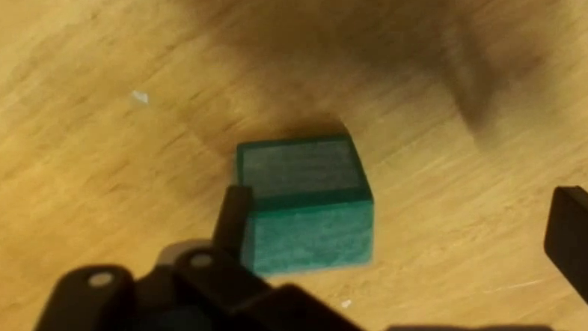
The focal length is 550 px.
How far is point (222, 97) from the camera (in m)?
0.176
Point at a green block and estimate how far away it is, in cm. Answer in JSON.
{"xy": [310, 236], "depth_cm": 16.4}
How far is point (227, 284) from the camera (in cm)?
10.6
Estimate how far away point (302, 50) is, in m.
0.170
